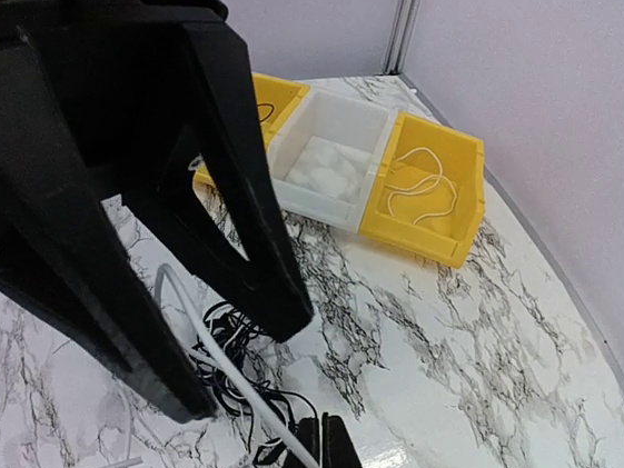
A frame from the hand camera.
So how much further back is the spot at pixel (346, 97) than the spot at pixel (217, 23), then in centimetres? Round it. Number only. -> 39
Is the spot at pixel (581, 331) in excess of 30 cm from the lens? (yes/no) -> Yes
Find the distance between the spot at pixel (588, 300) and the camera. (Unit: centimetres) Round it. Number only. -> 41
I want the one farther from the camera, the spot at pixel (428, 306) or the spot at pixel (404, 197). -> spot at pixel (404, 197)
